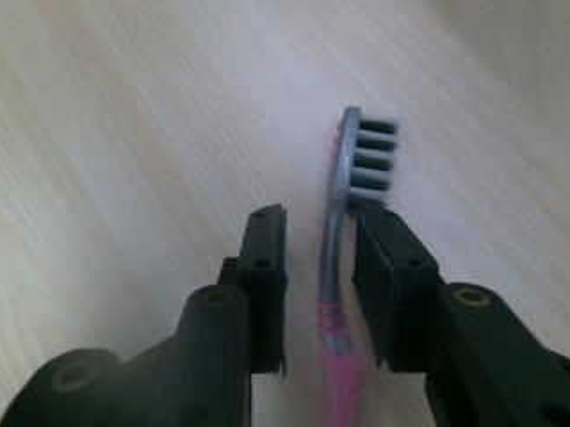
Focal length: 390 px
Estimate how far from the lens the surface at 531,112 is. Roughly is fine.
5 in

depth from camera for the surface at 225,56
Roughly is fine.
5 in

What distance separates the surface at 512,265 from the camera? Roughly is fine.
4 in

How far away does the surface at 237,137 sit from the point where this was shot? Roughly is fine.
5 in

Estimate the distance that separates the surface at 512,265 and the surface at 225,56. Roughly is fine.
4 in

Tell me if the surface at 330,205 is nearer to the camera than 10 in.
yes

